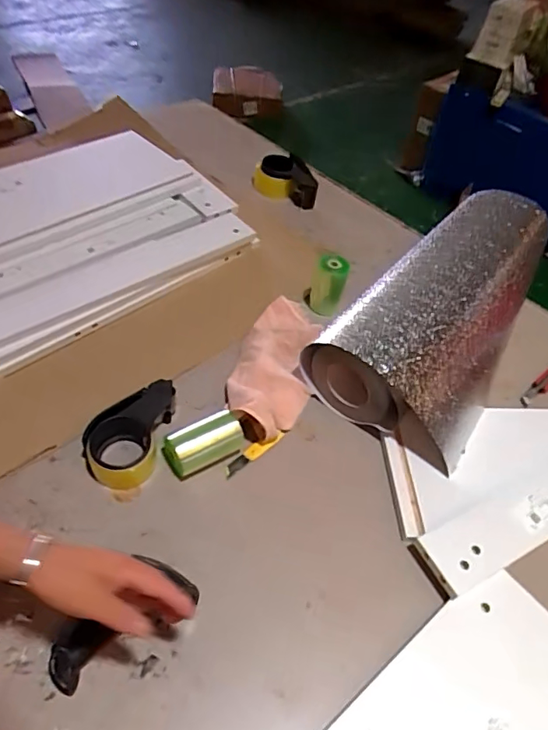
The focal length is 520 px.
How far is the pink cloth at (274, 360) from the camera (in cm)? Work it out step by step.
Opposite edges: (303, 307), (249, 439)
Real size ≈ 23.1 cm
Apparent size = √((303 - 249)² + (439 - 307)²) = 143 px
Distance = focal length · real size / apparent size = 520 · 23.1 / 143 = 84.0 cm
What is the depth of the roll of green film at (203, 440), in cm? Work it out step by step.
Opposite edges: (167, 462), (240, 425)
Real size ≈ 11.4 cm
Apparent size = √((240 - 167)² + (462 - 425)²) = 82 px
Distance = focal length · real size / apparent size = 520 · 11.4 / 82 = 72.3 cm
